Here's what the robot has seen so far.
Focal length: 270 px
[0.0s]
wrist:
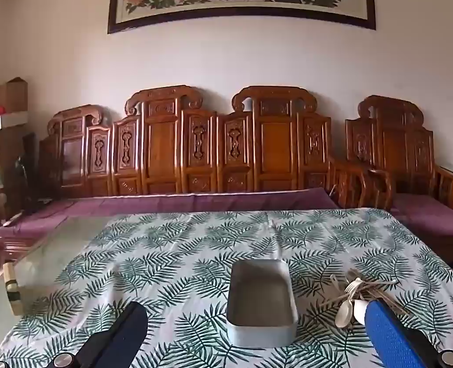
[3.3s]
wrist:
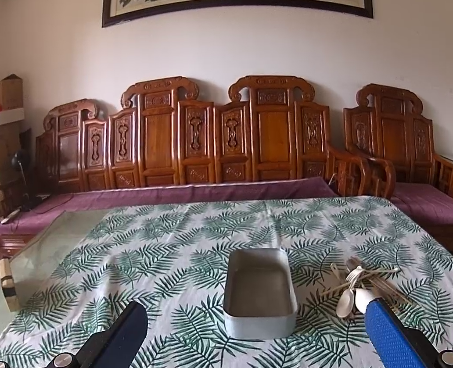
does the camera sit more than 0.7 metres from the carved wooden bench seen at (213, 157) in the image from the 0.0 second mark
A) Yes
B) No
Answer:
A
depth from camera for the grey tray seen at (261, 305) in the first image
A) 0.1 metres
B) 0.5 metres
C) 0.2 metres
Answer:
B
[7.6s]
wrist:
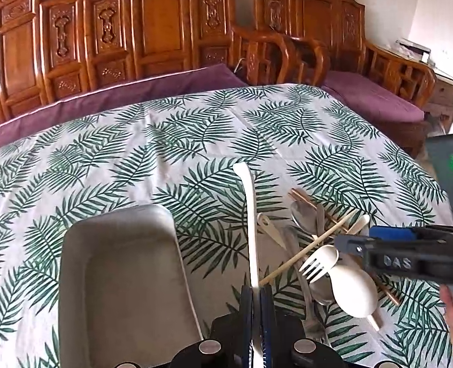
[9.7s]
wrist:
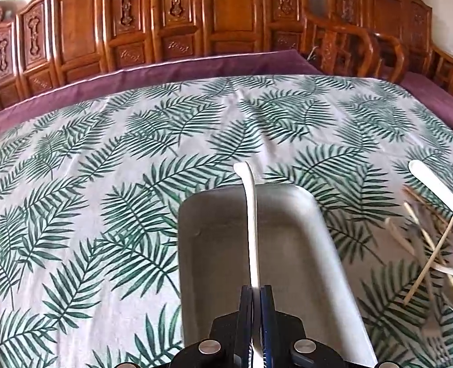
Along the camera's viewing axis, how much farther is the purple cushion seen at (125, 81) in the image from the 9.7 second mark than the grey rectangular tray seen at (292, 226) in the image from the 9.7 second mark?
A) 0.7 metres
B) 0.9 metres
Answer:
A
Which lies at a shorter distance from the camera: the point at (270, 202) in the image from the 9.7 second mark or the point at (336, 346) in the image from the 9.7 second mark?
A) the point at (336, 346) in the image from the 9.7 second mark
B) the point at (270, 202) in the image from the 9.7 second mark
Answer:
A
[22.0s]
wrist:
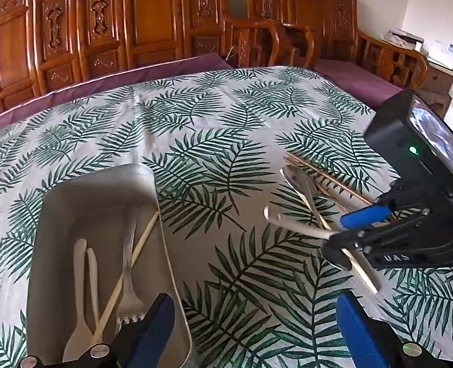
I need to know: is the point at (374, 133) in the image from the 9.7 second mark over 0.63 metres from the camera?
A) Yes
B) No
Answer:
B
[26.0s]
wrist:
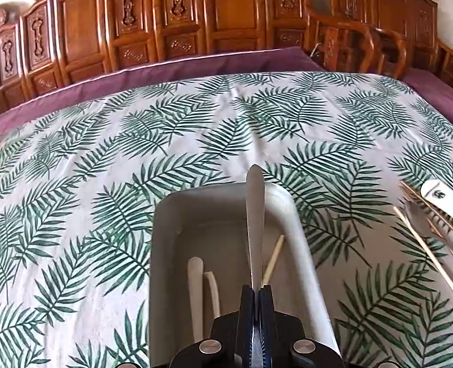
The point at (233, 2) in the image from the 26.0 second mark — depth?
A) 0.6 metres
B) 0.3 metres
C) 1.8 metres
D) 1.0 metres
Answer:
D
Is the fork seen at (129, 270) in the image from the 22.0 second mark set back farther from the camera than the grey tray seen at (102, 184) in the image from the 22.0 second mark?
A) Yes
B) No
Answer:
B
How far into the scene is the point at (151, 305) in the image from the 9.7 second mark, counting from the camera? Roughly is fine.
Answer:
0.2 metres
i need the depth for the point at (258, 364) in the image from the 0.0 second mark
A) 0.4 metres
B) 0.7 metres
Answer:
A
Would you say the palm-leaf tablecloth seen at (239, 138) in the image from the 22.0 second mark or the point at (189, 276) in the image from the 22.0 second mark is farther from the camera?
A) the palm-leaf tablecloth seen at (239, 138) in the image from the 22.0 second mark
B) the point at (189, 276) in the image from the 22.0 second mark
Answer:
A
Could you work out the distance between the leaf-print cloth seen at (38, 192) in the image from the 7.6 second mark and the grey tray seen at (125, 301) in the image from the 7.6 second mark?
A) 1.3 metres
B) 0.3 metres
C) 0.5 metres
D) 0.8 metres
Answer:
B
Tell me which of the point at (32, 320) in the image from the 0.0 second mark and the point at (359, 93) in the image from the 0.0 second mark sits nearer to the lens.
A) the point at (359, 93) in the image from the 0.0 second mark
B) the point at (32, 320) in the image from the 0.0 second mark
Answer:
B
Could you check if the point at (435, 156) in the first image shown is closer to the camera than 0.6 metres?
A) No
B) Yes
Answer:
A
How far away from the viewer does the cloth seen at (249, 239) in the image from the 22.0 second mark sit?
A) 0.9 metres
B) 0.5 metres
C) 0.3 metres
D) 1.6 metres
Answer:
C
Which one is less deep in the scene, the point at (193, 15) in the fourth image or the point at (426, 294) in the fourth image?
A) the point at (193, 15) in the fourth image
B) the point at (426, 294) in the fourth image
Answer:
B
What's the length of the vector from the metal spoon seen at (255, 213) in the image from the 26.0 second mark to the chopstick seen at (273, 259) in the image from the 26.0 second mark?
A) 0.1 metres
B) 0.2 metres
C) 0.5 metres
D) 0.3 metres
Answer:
A
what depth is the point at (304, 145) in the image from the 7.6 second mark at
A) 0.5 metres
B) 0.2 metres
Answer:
A
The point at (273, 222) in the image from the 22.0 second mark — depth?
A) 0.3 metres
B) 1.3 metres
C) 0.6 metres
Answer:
A
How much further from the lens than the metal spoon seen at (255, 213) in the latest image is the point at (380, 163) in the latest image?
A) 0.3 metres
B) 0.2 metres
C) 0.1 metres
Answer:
B
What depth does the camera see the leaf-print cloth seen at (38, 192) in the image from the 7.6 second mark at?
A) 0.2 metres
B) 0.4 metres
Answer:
B
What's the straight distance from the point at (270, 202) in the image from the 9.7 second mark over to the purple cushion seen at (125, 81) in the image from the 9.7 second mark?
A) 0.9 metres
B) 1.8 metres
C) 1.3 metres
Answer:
A
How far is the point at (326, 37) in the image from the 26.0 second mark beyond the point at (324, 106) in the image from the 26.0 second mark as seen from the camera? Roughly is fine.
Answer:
0.4 metres
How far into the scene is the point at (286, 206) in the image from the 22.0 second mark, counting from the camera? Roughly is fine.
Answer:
0.3 metres
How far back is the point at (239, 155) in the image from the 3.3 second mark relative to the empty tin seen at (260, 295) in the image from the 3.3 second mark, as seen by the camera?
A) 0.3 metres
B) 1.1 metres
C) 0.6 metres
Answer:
B
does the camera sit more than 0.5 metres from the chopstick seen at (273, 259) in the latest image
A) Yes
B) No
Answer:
B
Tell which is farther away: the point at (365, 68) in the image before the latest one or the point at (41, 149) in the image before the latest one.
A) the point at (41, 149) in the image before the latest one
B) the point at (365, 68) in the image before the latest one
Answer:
B
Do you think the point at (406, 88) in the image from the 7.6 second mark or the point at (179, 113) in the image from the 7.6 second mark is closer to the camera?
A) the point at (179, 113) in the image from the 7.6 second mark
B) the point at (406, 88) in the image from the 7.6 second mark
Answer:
A
